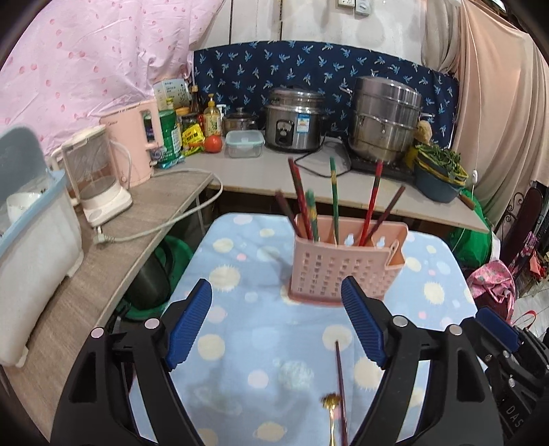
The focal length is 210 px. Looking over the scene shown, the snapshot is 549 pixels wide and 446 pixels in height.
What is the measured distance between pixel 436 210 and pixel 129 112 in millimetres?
1025

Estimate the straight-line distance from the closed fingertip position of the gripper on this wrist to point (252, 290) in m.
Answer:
0.27

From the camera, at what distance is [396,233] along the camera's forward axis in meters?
0.32

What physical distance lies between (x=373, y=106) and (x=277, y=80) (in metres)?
0.54

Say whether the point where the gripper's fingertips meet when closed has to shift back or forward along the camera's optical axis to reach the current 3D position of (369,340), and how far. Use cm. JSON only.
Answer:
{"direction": "back", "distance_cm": 5.6}

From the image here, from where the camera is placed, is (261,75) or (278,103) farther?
(261,75)

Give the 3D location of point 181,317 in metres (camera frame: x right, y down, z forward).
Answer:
(-0.040, 0.041, 0.078)

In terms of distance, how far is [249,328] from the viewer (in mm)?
316

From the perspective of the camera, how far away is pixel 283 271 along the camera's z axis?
0.42 metres

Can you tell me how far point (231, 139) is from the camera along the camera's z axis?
75.9cm

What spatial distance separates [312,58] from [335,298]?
1032 mm

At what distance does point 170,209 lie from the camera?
1.491 feet

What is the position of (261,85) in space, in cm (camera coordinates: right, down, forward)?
(-7.1, -71.0, 93.2)

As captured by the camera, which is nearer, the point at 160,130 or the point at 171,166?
the point at 160,130

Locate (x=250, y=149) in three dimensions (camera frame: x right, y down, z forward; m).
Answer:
(-0.094, -0.273, 0.756)

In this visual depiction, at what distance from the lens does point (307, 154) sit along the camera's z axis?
32.88 inches

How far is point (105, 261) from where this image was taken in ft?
1.02

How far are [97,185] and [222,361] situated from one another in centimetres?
54.4

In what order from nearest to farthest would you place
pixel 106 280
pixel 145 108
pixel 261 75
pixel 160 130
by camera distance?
pixel 106 280 < pixel 145 108 < pixel 160 130 < pixel 261 75

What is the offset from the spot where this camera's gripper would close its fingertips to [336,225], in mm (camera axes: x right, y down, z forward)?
(94, -30, 186)

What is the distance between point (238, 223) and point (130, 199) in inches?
11.70

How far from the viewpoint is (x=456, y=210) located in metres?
0.60

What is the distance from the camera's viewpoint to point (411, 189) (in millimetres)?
683

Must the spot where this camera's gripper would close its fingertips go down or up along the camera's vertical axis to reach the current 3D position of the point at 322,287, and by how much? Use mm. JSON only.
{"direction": "down", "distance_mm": 72}

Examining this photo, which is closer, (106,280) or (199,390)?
(199,390)

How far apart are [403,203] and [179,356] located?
0.71 m

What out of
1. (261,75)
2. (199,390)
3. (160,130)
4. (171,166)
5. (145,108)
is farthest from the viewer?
(261,75)
